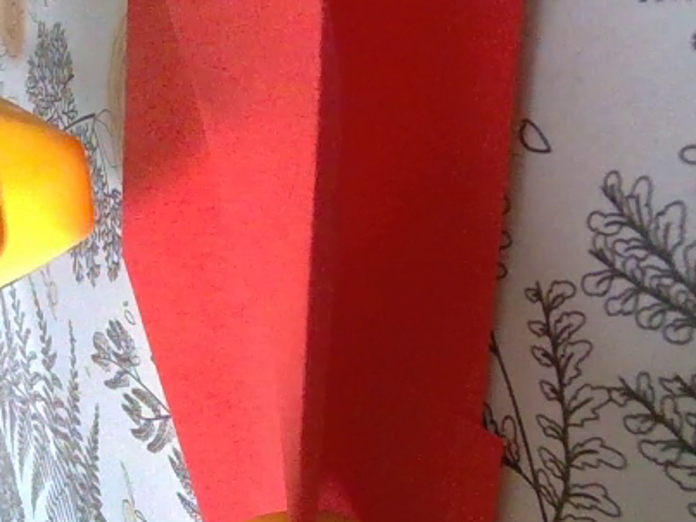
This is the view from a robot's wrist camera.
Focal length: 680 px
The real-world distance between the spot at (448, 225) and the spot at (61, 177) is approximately 5.8 cm.
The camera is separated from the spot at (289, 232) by 9.5 cm.
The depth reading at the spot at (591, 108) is 6.4 cm.
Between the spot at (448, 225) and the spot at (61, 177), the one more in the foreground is the spot at (448, 225).
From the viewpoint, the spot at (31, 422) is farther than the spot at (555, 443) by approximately 17.0 cm.
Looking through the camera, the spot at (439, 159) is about 7.6 cm away.
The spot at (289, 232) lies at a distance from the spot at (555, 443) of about 4.5 cm.
